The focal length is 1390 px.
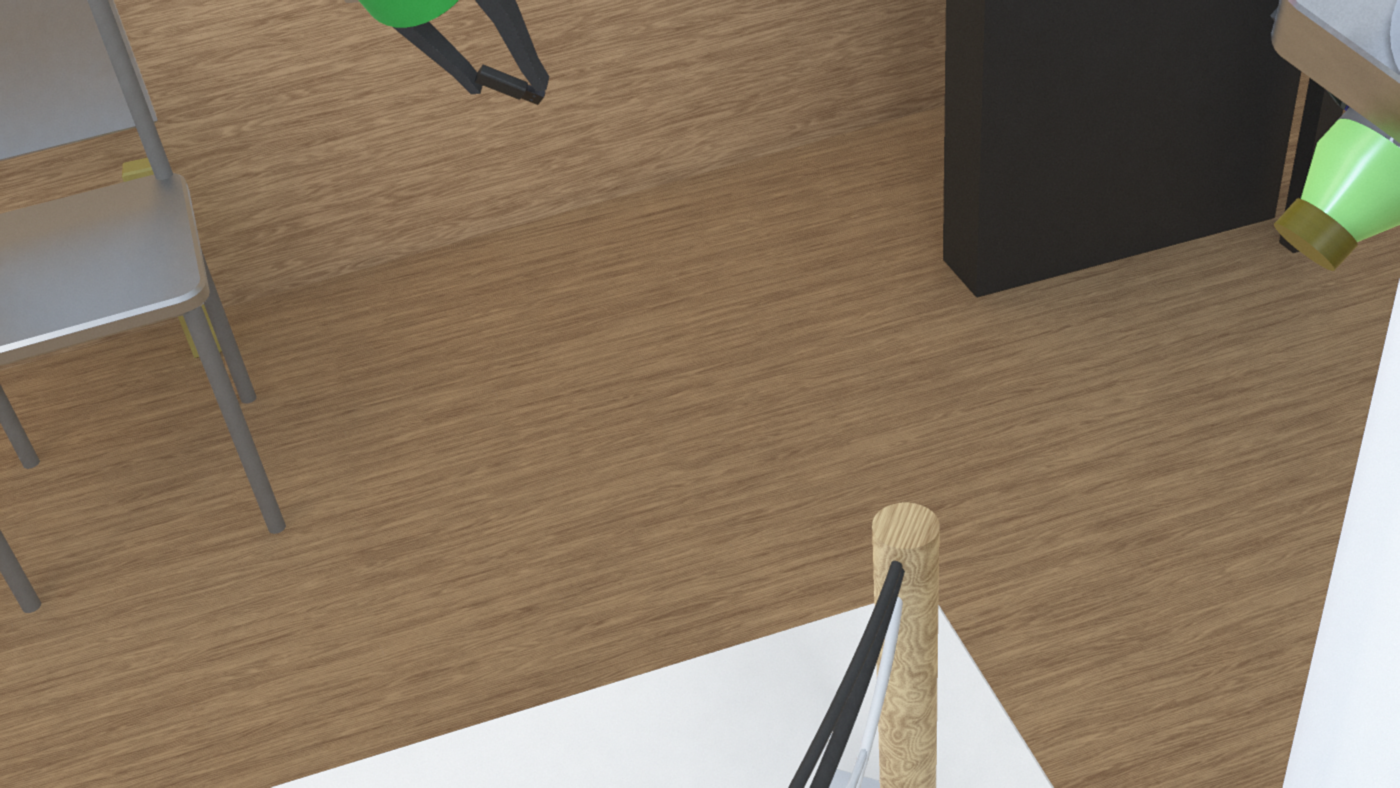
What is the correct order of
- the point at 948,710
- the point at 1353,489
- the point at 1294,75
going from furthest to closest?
the point at 1294,75
the point at 948,710
the point at 1353,489

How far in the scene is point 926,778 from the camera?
0.69 m

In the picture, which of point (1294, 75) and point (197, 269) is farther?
point (1294, 75)

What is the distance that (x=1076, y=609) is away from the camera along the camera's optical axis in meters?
1.93

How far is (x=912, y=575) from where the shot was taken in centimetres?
60.0

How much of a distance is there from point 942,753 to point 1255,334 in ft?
5.92

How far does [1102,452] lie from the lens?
2.18 meters

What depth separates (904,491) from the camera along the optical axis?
215.2 cm

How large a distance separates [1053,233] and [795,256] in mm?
498

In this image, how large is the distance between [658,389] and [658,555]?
411 millimetres

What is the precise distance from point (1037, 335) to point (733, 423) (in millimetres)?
569

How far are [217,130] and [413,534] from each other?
921 millimetres

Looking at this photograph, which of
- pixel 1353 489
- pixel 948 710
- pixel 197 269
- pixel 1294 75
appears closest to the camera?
pixel 1353 489

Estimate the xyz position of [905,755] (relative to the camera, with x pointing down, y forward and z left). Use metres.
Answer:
(0.177, 0.677, -0.100)

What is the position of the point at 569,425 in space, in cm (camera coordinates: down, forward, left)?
(5.4, 236.4, 22.3)

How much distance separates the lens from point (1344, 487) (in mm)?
2065

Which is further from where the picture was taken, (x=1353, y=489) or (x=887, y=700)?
(x=887, y=700)

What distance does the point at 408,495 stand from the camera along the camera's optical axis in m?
2.26

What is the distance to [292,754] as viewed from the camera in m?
1.86

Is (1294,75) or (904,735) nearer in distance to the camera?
(904,735)

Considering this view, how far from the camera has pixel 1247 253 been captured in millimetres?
2570

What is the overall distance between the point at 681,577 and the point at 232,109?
1.26 meters

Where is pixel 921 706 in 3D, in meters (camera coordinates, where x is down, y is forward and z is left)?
(0.148, 0.656, -0.105)
